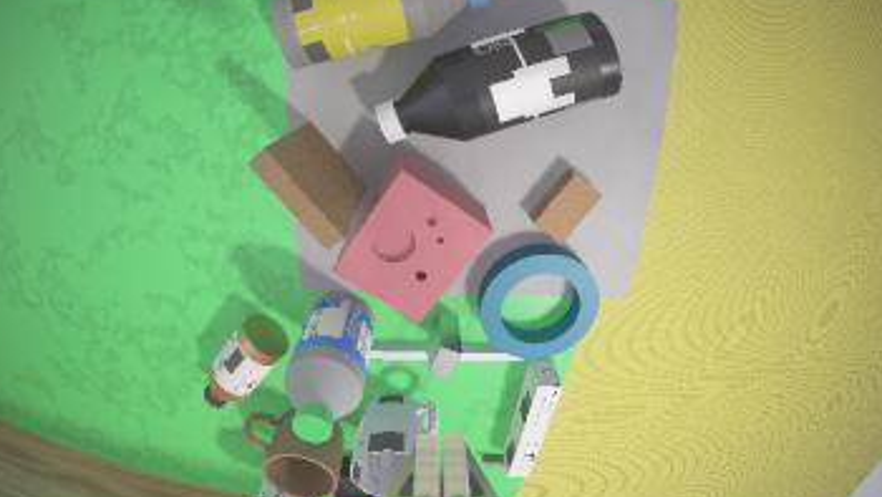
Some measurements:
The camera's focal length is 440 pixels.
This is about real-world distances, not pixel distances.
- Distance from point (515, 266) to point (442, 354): 10 centimetres
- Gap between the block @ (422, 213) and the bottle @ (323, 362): 4 centimetres
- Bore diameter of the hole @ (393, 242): 3 centimetres
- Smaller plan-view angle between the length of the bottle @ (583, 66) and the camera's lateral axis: 21 degrees
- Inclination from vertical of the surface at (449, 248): 89 degrees
